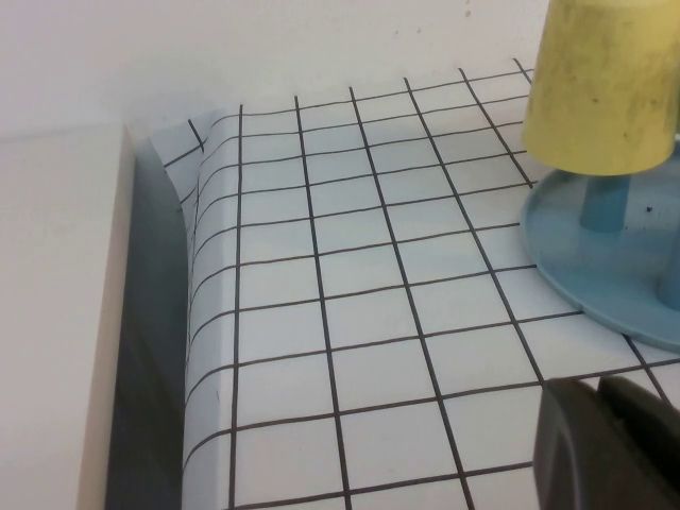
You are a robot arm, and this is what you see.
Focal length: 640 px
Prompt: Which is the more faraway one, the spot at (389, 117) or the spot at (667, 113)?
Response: spot at (389, 117)

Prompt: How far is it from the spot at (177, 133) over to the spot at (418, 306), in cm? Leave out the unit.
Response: 33.0

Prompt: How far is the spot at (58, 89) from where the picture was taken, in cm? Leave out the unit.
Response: 55.9

